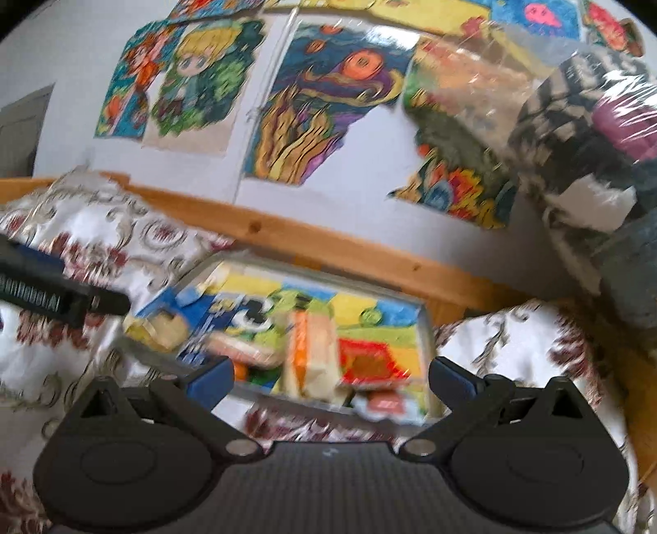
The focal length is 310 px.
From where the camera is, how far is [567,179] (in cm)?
24.7

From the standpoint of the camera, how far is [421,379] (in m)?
0.344

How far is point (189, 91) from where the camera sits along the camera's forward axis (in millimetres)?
535

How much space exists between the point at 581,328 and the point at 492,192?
30.2cm

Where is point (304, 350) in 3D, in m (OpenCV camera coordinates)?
(-0.025, 0.060, 0.280)

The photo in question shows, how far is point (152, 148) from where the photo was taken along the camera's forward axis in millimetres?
575

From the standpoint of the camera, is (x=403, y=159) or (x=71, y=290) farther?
(x=403, y=159)

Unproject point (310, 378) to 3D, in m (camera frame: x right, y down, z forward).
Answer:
(-0.019, 0.084, 0.268)

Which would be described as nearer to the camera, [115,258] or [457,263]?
[115,258]

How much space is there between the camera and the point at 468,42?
41.7cm

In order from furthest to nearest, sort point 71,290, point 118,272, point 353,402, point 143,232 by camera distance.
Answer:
point 143,232 → point 118,272 → point 353,402 → point 71,290

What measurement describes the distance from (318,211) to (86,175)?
437mm

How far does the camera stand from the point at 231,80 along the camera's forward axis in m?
0.518

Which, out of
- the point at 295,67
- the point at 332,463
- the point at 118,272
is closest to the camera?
the point at 332,463

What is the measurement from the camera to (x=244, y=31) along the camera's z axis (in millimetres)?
486

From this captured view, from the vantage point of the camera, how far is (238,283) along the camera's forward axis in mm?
469

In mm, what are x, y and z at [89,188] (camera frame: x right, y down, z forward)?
(-387, -154, 353)

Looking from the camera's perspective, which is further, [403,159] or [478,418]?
[403,159]

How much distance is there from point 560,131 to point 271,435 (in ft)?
1.417

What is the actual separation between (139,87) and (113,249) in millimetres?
550

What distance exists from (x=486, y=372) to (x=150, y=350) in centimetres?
37.9

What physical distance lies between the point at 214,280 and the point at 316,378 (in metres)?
0.268

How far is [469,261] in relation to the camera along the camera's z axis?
527 millimetres
